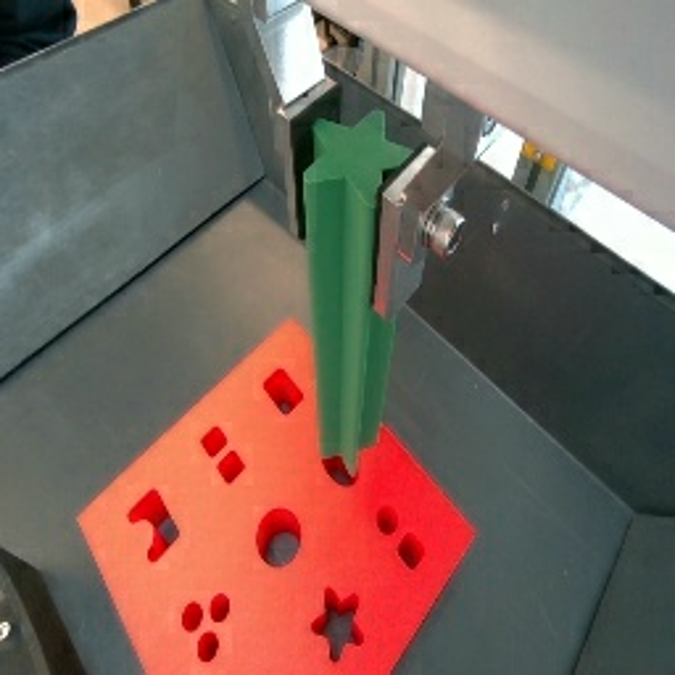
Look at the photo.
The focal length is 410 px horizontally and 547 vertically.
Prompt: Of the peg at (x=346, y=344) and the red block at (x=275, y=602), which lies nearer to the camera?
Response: peg

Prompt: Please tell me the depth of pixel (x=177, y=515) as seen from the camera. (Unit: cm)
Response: 32.6

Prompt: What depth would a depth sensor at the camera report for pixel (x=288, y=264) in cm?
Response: 51.7

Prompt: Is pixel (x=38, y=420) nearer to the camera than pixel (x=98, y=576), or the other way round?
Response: pixel (x=98, y=576)

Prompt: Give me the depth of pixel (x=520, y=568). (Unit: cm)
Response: 36.1

